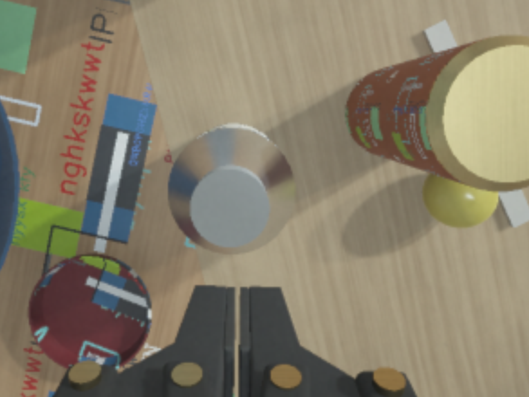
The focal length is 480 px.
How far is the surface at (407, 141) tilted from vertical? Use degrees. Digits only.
0
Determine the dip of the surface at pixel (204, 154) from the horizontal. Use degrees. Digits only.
56
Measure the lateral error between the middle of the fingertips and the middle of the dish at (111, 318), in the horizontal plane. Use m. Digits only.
0.122
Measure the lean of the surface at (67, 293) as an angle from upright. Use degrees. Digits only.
90
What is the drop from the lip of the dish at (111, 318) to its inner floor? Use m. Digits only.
0.012
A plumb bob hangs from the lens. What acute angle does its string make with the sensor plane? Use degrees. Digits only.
79
